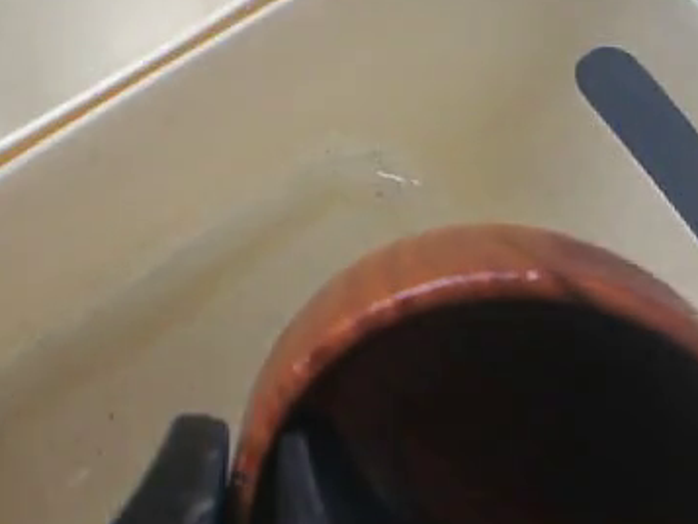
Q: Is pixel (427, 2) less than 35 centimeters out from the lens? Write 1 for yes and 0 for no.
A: 1
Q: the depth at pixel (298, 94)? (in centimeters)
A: 27.3
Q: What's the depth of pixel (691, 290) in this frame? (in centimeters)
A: 31.5
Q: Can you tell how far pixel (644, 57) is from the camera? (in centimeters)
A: 28.6
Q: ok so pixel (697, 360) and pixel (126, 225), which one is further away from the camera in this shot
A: pixel (126, 225)
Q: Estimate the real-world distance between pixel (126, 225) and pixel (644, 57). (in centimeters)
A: 15.6
